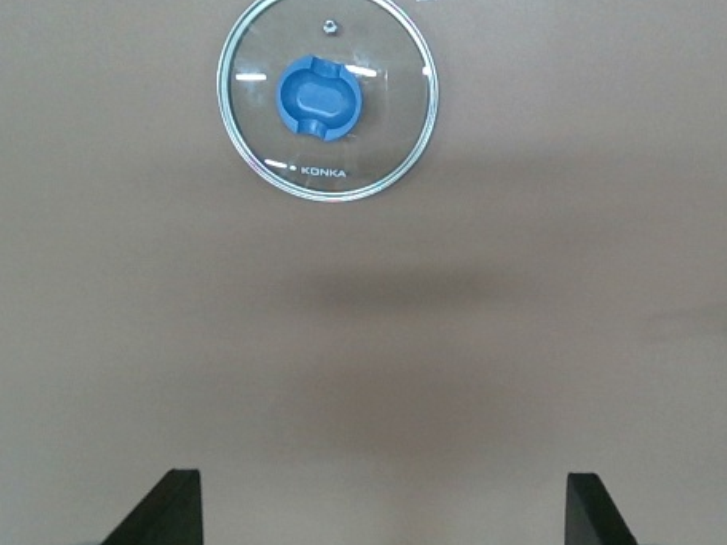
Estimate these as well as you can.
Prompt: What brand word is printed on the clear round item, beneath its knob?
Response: KONKA

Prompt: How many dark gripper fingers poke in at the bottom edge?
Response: Two fingers

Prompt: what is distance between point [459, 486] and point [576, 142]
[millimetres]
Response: 349 millimeters

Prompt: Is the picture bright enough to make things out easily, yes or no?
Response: Yes

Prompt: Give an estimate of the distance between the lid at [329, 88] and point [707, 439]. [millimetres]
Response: 480 millimeters

